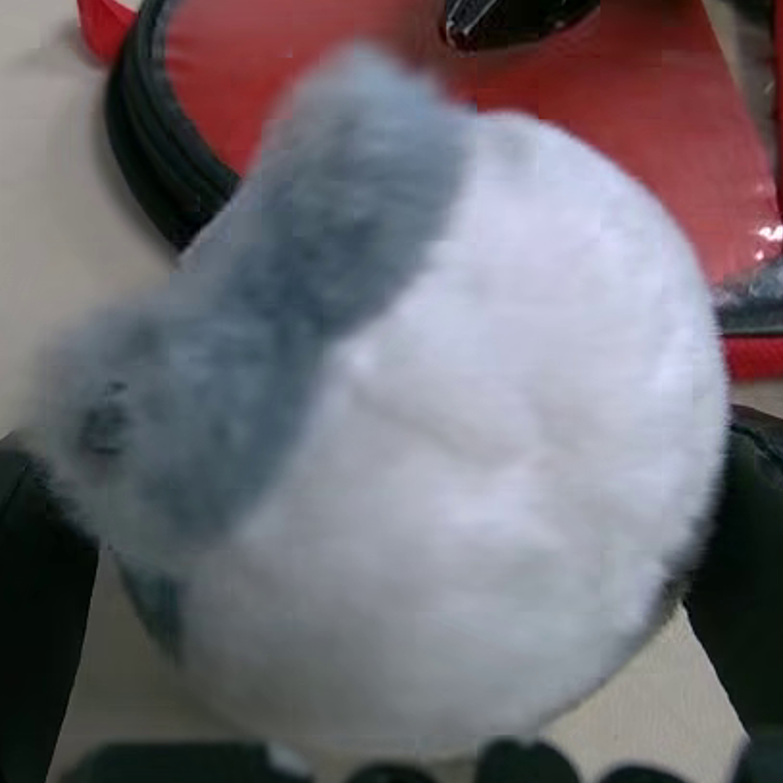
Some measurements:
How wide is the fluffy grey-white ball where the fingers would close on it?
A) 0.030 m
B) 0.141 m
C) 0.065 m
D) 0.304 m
C

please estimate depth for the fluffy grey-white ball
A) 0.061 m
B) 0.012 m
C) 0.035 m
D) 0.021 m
A

